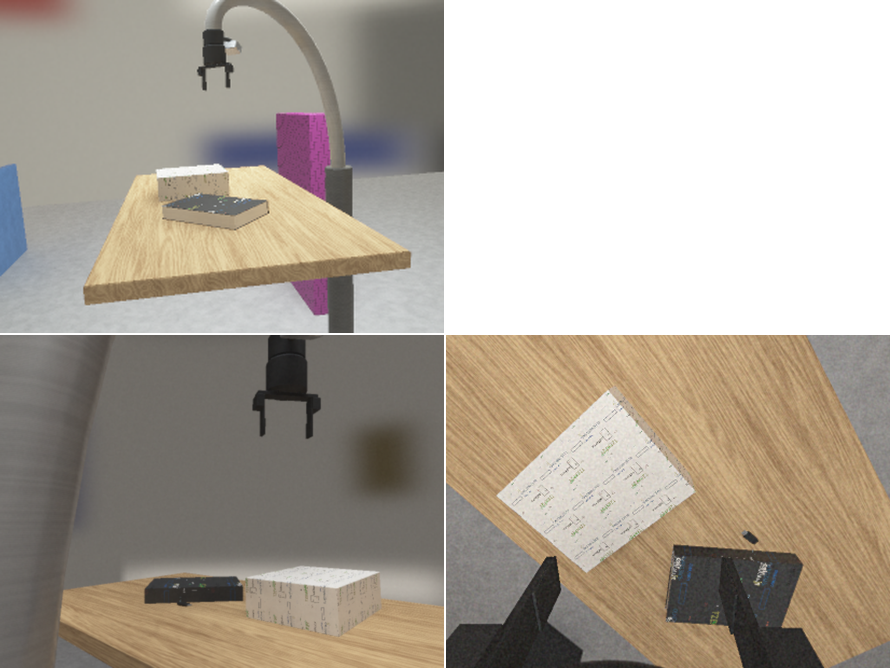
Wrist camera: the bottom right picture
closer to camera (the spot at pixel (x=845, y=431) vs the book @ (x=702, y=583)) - the spot at pixel (x=845, y=431)
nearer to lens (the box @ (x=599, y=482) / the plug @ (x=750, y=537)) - the box
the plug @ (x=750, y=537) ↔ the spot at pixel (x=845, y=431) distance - 8 inches
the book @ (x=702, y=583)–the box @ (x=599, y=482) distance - 9 inches
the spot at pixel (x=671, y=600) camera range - 19 inches
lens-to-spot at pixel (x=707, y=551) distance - 19 inches
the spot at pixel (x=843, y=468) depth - 17 inches
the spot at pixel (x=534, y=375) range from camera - 14 inches
